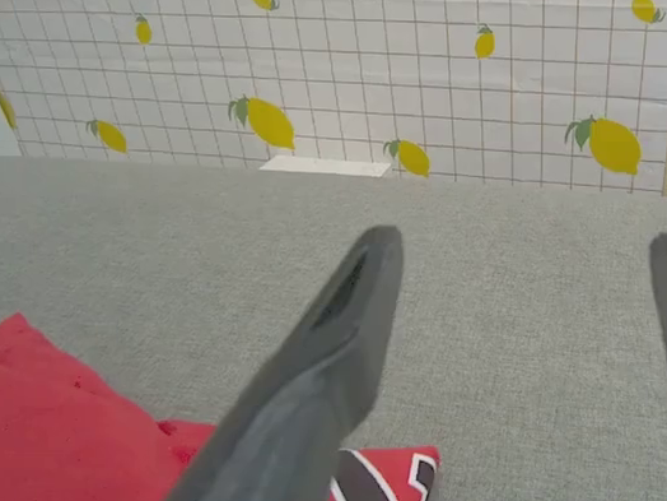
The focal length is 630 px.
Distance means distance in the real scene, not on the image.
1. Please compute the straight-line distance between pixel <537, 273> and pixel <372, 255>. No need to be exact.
11 inches
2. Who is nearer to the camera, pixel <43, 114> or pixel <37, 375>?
pixel <37, 375>
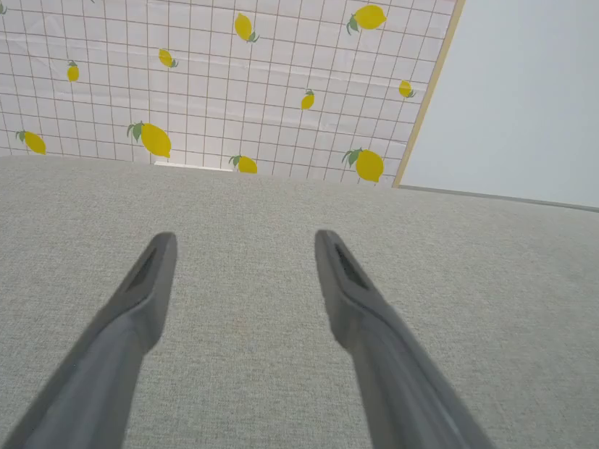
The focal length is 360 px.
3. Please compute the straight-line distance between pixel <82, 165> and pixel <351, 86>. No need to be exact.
27 inches
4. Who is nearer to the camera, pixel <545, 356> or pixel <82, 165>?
pixel <545, 356>
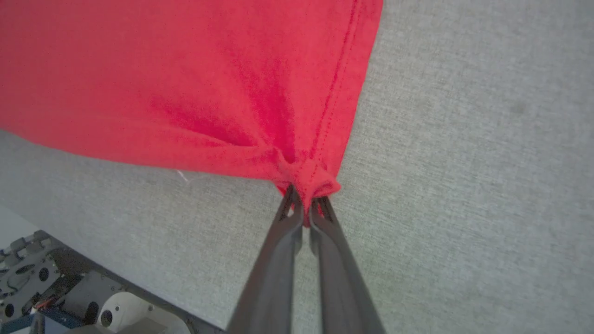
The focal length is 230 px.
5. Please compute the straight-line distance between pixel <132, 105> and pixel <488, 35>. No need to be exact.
9 inches
